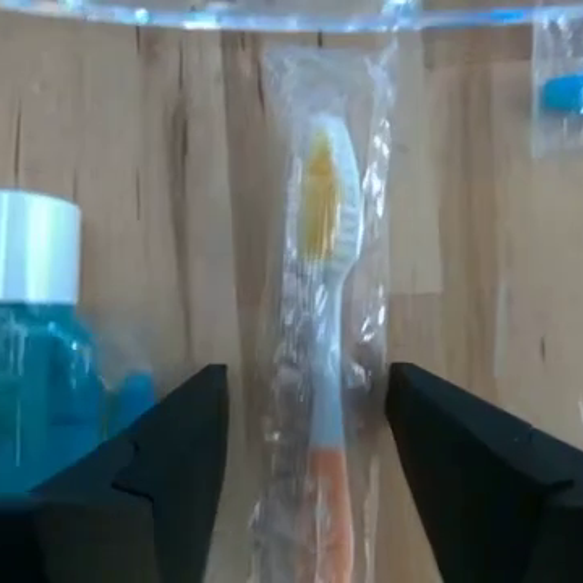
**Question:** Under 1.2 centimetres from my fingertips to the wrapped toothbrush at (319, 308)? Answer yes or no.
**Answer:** No

